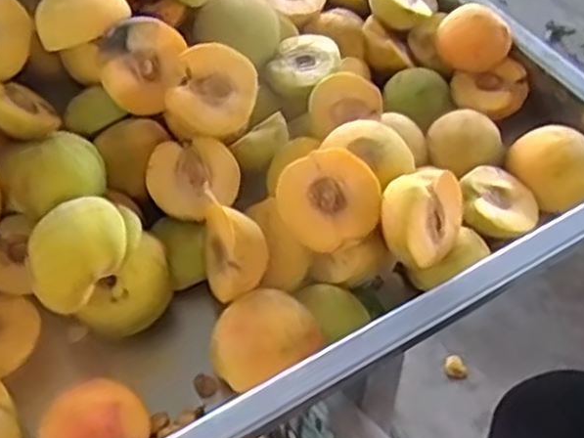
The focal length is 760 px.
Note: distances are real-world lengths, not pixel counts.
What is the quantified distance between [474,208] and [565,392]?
0.477 ft

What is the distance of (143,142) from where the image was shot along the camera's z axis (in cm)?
53.4

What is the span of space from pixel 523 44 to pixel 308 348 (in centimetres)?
34.4

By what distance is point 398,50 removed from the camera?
0.651m

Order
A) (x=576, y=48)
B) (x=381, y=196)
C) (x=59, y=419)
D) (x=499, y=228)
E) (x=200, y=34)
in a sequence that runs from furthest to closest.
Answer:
(x=576, y=48) > (x=200, y=34) > (x=499, y=228) > (x=381, y=196) > (x=59, y=419)

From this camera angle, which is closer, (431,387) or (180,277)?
(180,277)

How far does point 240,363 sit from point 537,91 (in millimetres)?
361

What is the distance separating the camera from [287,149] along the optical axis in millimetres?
548

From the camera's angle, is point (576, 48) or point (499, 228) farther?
point (576, 48)

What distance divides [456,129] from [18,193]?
32.5cm

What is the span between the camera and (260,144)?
549 mm

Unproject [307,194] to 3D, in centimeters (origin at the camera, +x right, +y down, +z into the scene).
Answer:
(1.0, -1.6, 48.9)

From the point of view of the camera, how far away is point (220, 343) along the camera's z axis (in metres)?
0.476

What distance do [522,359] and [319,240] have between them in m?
0.557

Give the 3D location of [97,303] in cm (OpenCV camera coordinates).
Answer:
(-12.4, 5.4, 49.0)

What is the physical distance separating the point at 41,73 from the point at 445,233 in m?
0.323

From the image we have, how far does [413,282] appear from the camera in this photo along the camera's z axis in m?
0.539

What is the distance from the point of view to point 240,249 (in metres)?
0.478

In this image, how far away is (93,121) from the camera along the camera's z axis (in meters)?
0.552

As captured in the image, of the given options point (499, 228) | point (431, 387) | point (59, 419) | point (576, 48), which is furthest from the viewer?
point (576, 48)

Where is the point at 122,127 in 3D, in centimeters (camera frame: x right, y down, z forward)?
(-11.9, -6.5, 53.9)

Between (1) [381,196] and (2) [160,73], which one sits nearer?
(1) [381,196]

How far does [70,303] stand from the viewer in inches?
18.53
